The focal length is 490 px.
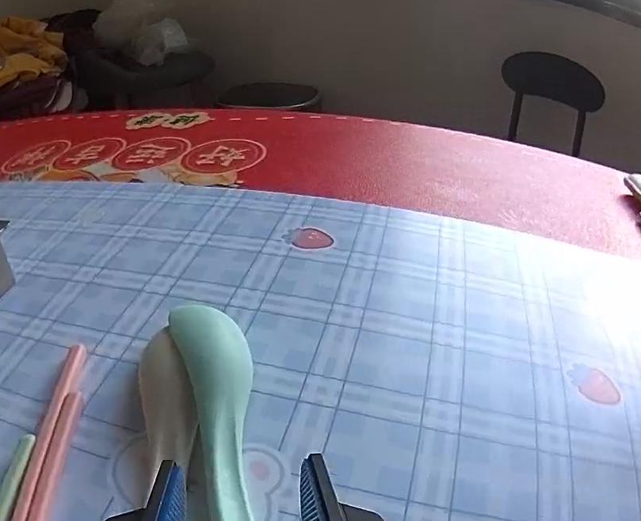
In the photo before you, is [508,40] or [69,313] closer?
[69,313]

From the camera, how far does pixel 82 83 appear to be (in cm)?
93.6

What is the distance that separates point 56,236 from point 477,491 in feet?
0.988

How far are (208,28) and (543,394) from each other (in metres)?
1.230

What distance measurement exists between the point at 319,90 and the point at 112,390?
1.128 m

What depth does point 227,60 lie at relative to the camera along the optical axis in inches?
47.23

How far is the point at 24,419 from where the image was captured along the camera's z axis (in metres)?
0.175

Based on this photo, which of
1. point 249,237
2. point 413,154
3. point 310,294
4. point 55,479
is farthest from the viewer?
point 413,154

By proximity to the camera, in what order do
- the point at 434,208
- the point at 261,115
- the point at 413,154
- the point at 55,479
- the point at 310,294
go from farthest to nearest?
the point at 261,115
the point at 413,154
the point at 434,208
the point at 310,294
the point at 55,479

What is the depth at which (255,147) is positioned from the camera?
43.3 cm

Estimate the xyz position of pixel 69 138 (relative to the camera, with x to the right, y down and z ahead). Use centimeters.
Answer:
(-27.4, -15.1, 49.2)

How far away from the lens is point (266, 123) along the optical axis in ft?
1.608

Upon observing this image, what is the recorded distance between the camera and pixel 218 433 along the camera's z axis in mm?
161

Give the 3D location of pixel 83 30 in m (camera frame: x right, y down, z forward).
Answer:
(-0.523, -0.579, 0.980)

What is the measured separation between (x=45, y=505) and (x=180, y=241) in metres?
0.185

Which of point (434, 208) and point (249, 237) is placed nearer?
point (249, 237)

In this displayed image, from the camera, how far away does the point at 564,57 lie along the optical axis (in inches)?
37.67

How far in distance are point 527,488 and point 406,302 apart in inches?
4.52

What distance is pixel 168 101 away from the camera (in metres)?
1.133

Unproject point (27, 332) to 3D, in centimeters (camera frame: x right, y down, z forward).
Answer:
(-15.3, 3.3, 22.2)

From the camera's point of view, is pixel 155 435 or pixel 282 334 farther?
pixel 282 334

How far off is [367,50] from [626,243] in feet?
3.099

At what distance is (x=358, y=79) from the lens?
1167mm
